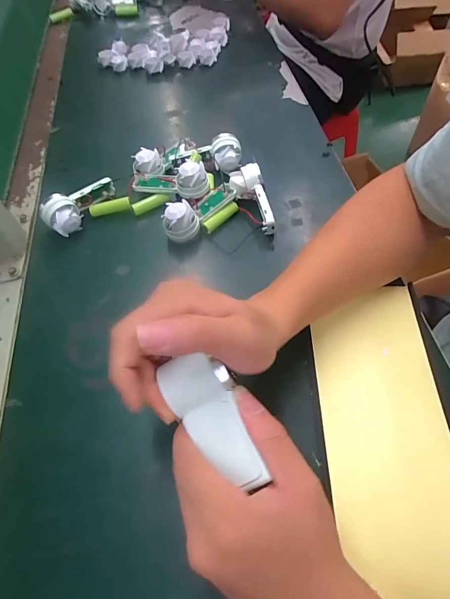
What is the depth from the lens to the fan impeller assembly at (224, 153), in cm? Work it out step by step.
Edges: (226, 133), (226, 174)
Actual size across the line of sight ≈ 5.4 cm
Size in the image = 174 - 133 = 41 px
Focal length ≈ 360 px
Depth = focal length · actual size / size in the image = 360 · 5.4 / 41 = 47.4 cm
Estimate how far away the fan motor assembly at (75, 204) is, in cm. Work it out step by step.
Edges: (51, 229), (108, 176)
Actual size across the line of sight ≈ 9.3 cm
Size in the image = √((108 - 51)² + (229 - 176)²) = 78 px
Depth = focal length · actual size / size in the image = 360 · 9.3 / 78 = 42.9 cm
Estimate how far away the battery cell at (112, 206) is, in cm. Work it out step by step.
Edges: (88, 211), (130, 202)
Actual size across the line of sight ≈ 5.3 cm
Size in the image = √((130 - 88)² + (211 - 202)²) = 43 px
Depth = focal length · actual size / size in the image = 360 · 5.3 / 43 = 44.4 cm
